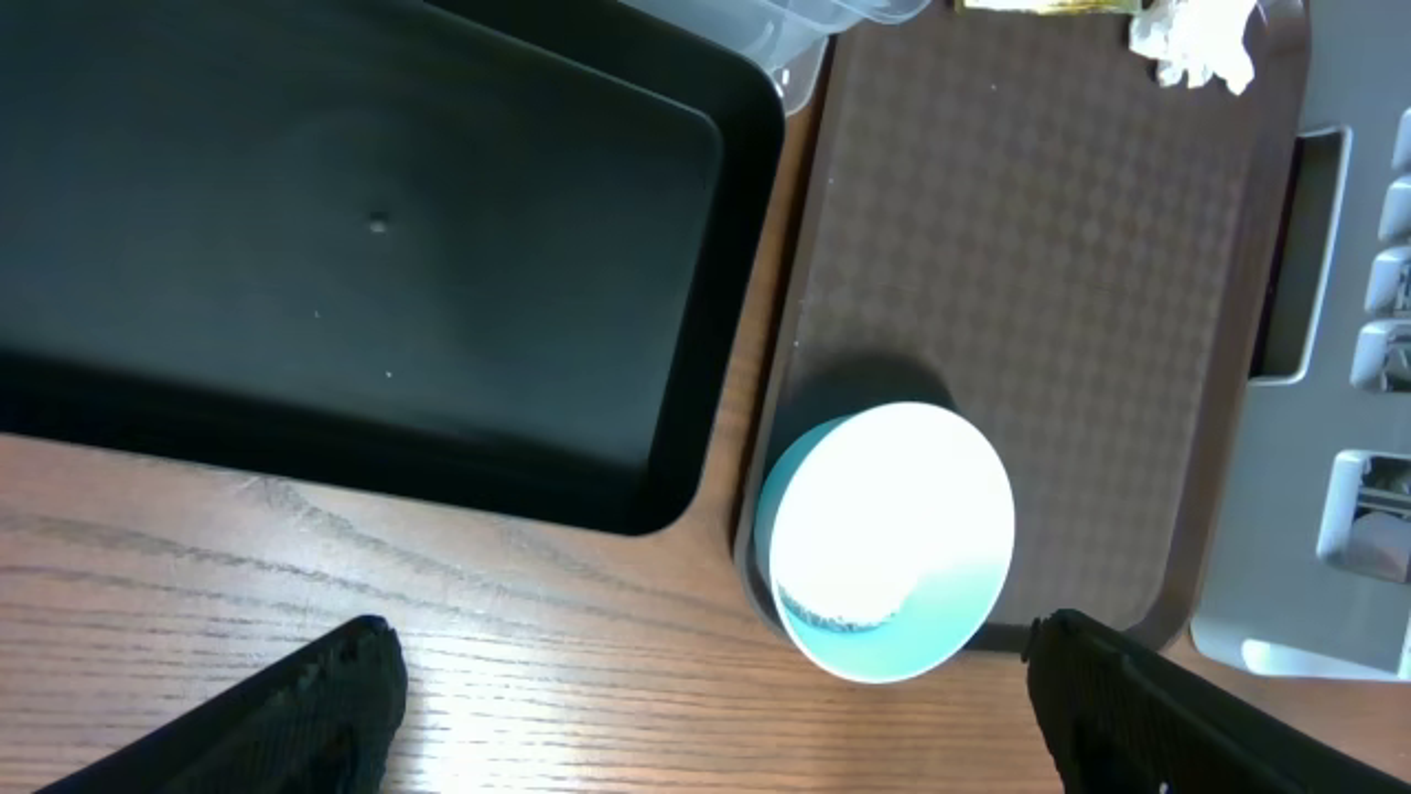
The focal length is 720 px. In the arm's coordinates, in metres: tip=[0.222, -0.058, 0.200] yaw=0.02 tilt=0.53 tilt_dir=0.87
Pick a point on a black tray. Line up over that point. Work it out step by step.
Black tray: at (384, 212)
Where the gripper would land: (521, 450)
Offset right in the image ≈ -0.049 m
Offset up in the image ≈ 0.091 m
Image right, in the arm's axes = (cos(yaw), sin(yaw)) = (cos(0.02), sin(0.02)) = (1.000, 0.020)
Image up, in the arm's axes = (-sin(yaw), cos(yaw)) = (-0.020, 1.000)
Move = offset right * image right + offset up * image up = -0.049 * (1.000, 0.020) + 0.091 * (-0.020, 1.000) = (-0.051, 0.090) m
New position = tip + move = (0.222, -0.058) + (-0.051, 0.090) = (0.171, 0.032) m
Distance to move = sqrt((-0.051)^2 + 0.090^2) = 0.103 m
Lined up before the move (within 0.02 m)? 0.103 >= 0.02, so no
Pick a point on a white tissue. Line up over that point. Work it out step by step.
White tissue: at (1187, 31)
Where the gripper would land: (521, 450)
Offset right in the image ≈ 0.322 m
Offset up in the image ≈ 0.202 m
Image right, in the arm's axes = (cos(yaw), sin(yaw)) = (cos(0.02), sin(0.02)) = (1.000, 0.020)
Image up, in the arm's axes = (-sin(yaw), cos(yaw)) = (-0.020, 1.000)
Move = offset right * image right + offset up * image up = 0.322 * (1.000, 0.020) + 0.202 * (-0.020, 1.000) = (0.318, 0.208) m
New position = tip + move = (0.222, -0.058) + (0.318, 0.208) = (0.540, 0.150) m
Distance to move = sqrt(0.318^2 + 0.208^2) = 0.380 m
Lined up before the move (within 0.02 m)? 0.380 >= 0.02, so no
